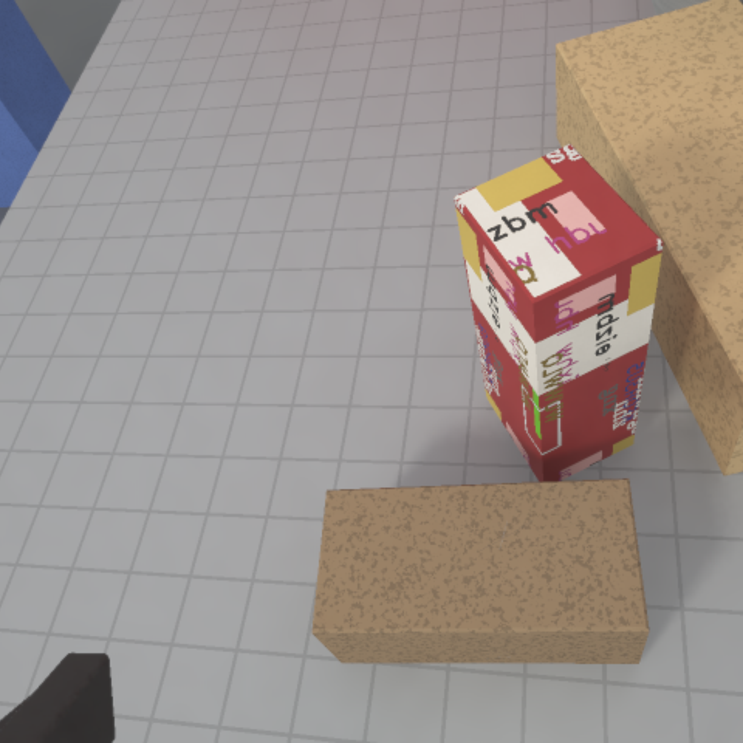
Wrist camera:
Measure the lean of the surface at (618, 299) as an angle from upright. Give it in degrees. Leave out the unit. 0
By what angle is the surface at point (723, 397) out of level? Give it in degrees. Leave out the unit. 90
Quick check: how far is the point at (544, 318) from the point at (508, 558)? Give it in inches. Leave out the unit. 2.7
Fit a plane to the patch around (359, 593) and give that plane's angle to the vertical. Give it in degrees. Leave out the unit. 90
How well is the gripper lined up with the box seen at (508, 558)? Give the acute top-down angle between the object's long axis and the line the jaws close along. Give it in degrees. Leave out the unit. 1
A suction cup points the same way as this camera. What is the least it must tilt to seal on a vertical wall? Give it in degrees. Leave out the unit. 54
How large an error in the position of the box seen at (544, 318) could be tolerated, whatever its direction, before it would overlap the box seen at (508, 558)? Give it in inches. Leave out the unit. 0.5
